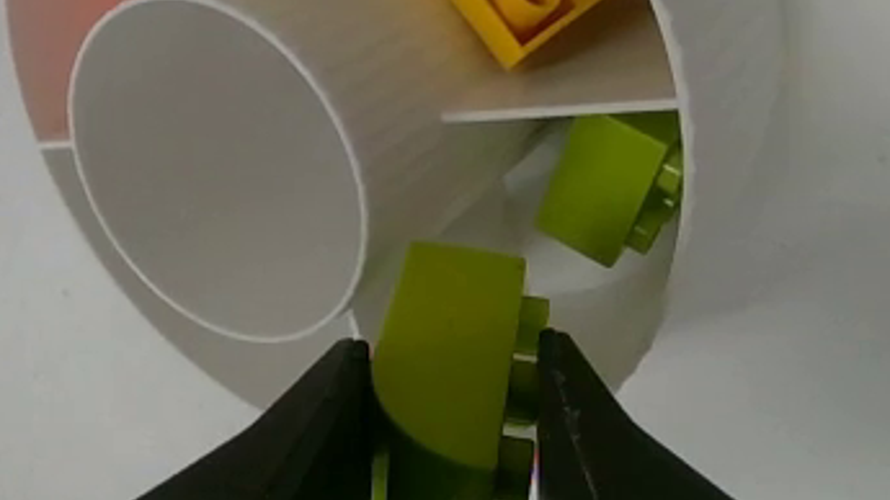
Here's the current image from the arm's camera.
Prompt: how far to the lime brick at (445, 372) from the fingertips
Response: 1.1 centimetres.

